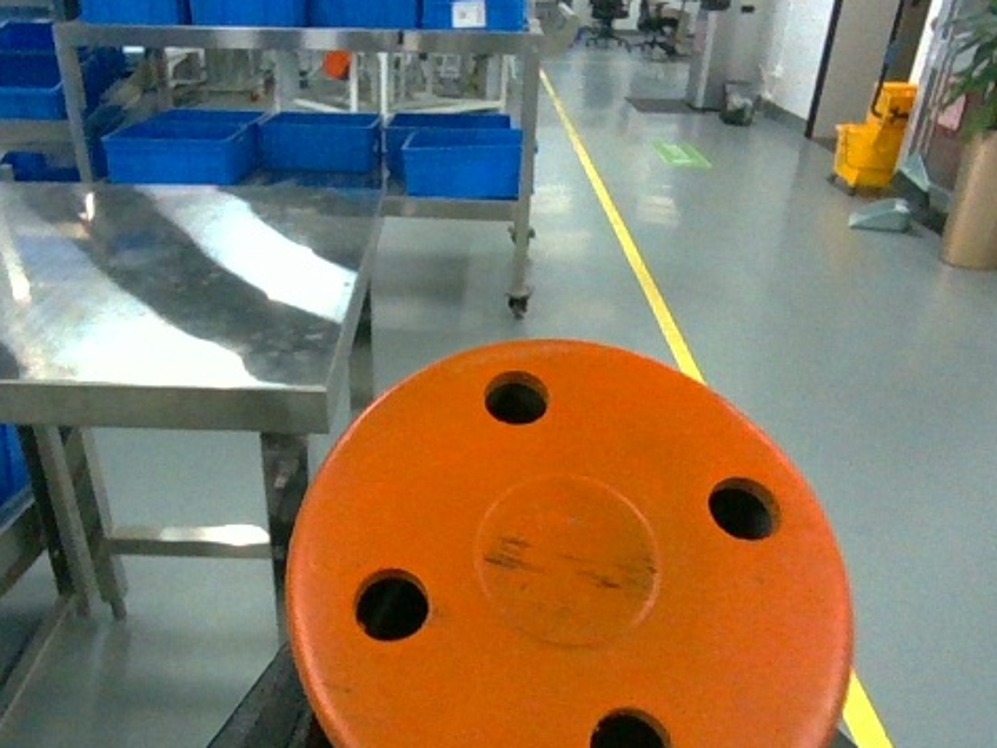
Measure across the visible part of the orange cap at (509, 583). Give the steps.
True span ≈ 4.4 cm
Endpoints: (313, 485), (827, 742)
Apparent span = sqrt((827 - 313)^2 + (742 - 485)^2) = 575 px
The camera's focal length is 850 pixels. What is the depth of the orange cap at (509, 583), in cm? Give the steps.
Distance from the camera = focal length * true span / apparent span = 850 * 4.4 / 575 = 6.5 cm
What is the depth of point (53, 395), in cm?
64.1
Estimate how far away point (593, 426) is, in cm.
6.7
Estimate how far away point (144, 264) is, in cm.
88.6
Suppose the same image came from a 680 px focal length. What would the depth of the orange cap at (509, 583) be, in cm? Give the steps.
Distance from the camera = focal length * true span / apparent span = 680 * 4.4 / 575 = 5.2 cm
